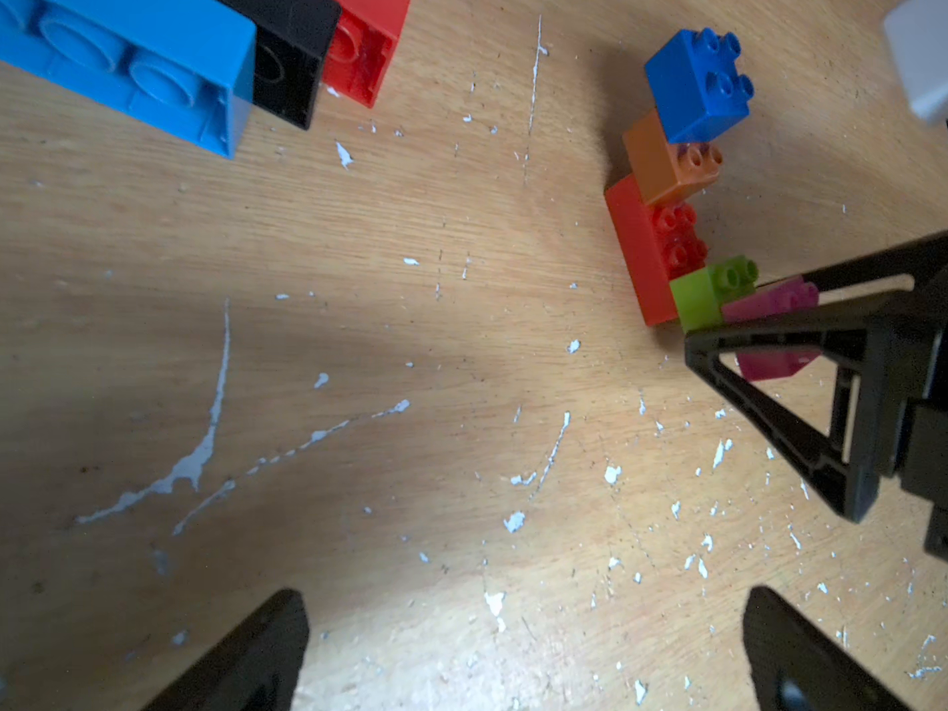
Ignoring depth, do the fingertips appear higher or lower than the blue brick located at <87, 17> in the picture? lower
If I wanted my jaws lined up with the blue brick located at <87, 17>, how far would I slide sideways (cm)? 9.0 centimetres to the left
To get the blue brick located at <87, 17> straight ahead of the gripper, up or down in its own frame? up
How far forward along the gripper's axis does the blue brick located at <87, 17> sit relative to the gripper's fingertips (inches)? about 2.1 inches
